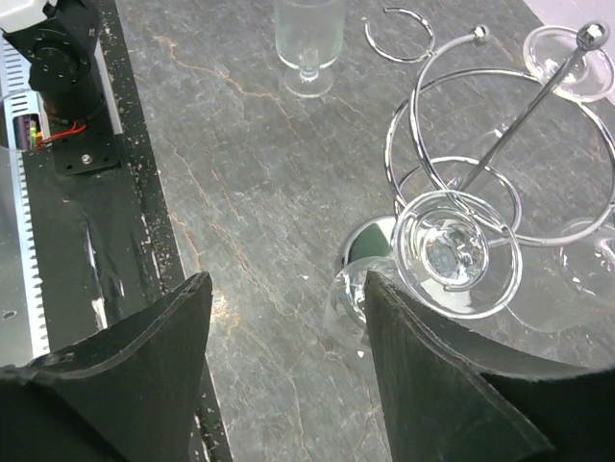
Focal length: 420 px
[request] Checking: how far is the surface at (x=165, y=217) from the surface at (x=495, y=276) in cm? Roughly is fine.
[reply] Roughly 36 centimetres
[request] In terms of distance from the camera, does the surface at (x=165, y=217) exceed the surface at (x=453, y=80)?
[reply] No
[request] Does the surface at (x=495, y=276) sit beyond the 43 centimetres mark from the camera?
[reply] No
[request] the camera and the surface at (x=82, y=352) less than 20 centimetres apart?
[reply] Yes
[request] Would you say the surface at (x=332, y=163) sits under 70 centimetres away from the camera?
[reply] Yes
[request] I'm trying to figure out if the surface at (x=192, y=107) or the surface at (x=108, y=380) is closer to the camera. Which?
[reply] The surface at (x=108, y=380)
